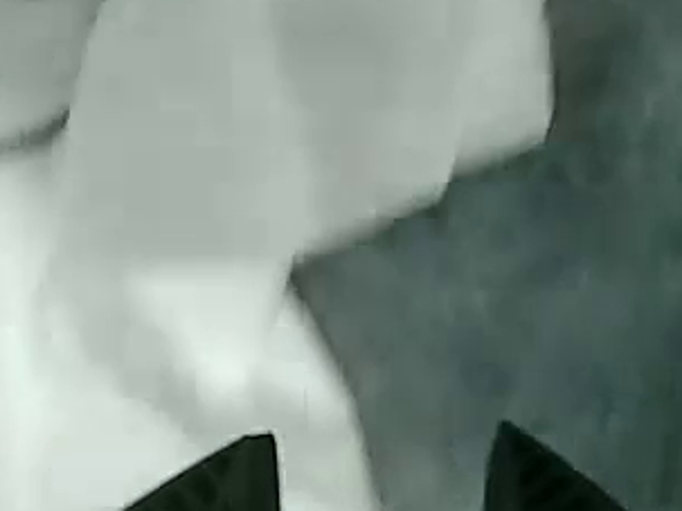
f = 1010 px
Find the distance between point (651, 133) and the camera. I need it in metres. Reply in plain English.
Along the camera's viewing axis, point (651, 133) is 0.187 metres out.
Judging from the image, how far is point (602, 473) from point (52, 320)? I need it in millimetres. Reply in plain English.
The actual distance between point (602, 473) and point (52, 320) is close to 116 millimetres.
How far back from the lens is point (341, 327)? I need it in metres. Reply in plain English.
Point (341, 327) sits 0.203 metres from the camera.
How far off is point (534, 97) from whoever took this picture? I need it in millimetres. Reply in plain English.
Seen from the camera, point (534, 97) lies at a depth of 187 millimetres.
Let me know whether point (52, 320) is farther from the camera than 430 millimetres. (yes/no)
No.
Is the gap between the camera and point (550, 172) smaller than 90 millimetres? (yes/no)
No.
